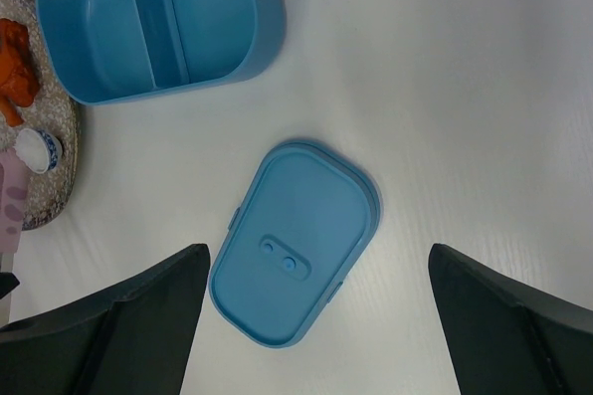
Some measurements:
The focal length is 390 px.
Prompt: To be placed on the small cup at (38, 148), does the lid at (303, 223) have to go down or up in the frame?
Response: Up

Prompt: To get to the small cup at (38, 148) in this view, which way must the lid at (303, 223) slide, left or right?
Response: Left

